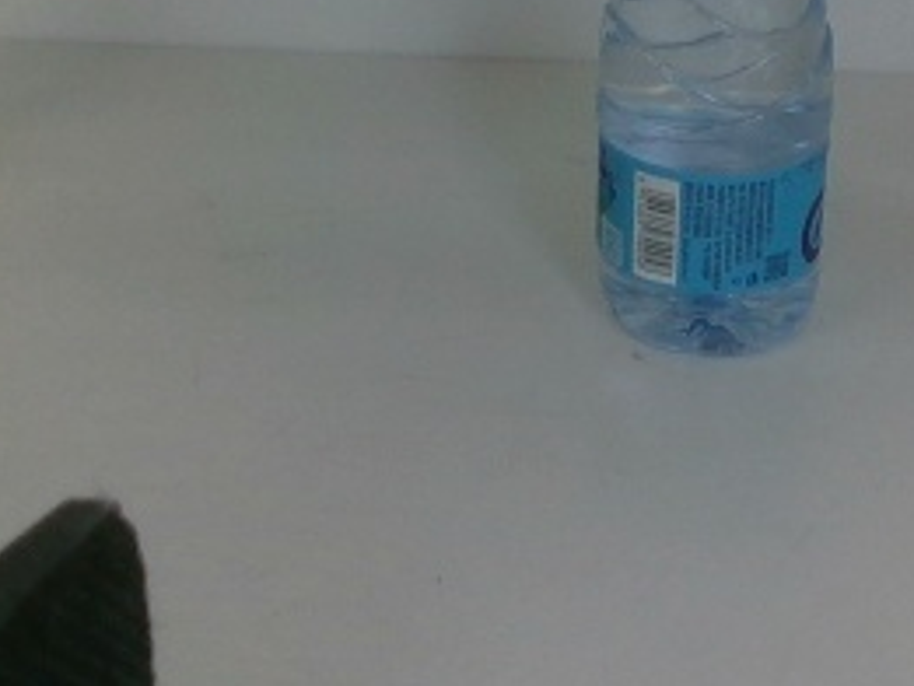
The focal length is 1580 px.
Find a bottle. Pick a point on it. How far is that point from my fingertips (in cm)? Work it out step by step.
Where the fingertips would meet: at (629, 604), depth ≈ 11.9 cm
Bottle: at (719, 22), depth ≈ 40.7 cm
Ahead = object depth − fingertip depth = 40.7 − 11.9 = 28.8 cm
Right of the fingertips ≈ 3.9 cm
Down from the fingertips ≈ -7.3 cm
Distance = √(ahead² + right² + down²) = √(28.8² + 3.9² + (-7.3)²) = 30.0 cm
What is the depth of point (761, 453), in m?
0.41
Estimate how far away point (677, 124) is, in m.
0.42
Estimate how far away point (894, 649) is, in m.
0.34
